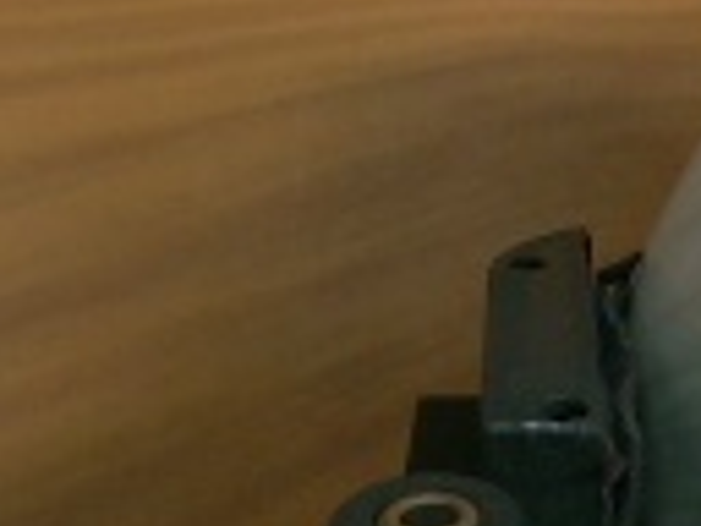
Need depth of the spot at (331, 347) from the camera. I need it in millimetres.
132 millimetres
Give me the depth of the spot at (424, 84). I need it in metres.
0.147 metres
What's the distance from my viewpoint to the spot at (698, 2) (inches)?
6.4 inches
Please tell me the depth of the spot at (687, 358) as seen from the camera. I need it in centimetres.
8.3 centimetres
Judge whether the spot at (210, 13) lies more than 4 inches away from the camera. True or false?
True
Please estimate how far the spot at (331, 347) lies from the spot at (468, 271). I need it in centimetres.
1.9 centimetres
